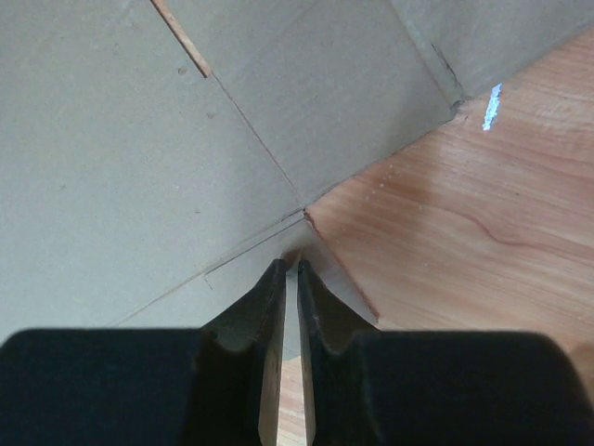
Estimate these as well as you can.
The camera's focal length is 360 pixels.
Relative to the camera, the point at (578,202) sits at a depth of 4.6 inches.
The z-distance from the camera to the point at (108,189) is 6.3 inches.
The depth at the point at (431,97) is 4.6 inches.
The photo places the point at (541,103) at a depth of 4.3 inches.
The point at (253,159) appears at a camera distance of 5.5 inches.
